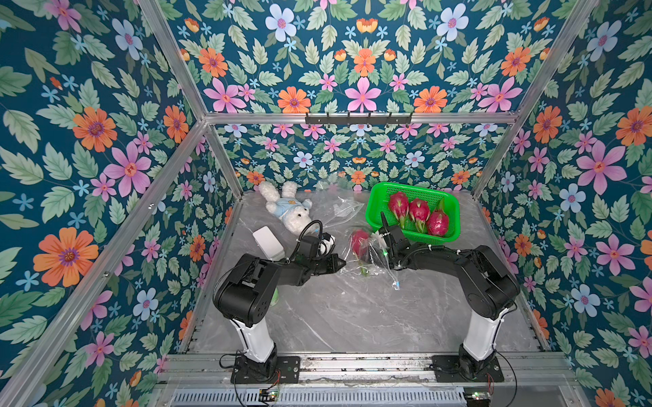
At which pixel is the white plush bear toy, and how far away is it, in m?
(285, 204), 1.054 m
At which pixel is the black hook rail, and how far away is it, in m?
(327, 119), 0.927 m
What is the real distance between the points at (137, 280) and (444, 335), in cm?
93.2
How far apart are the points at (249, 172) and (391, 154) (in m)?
0.659
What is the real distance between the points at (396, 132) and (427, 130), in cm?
12.4
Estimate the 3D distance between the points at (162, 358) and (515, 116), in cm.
145.5
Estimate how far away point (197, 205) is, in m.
0.954
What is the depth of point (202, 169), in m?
0.979
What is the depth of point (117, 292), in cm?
62.1
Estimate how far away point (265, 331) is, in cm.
60.7
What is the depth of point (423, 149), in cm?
107.8
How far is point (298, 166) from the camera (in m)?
1.138
